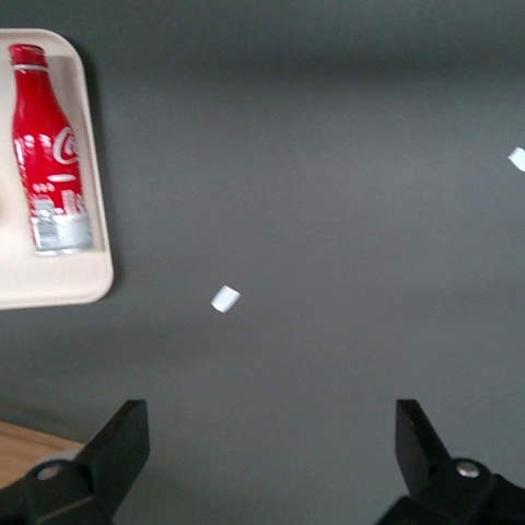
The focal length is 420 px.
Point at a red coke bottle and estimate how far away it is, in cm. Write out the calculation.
Location: (42, 131)
Edges: (25, 43), (64, 253)
Size in pixels = √((64 − 25)² + (253 − 43)²) = 214 px
True size ≈ 18.7 cm
Depth = focal length × true size / size in pixels = 420 × 18.7 / 214 = 36.7 cm
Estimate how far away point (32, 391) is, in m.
0.48
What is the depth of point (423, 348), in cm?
52.6
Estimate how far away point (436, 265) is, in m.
0.50
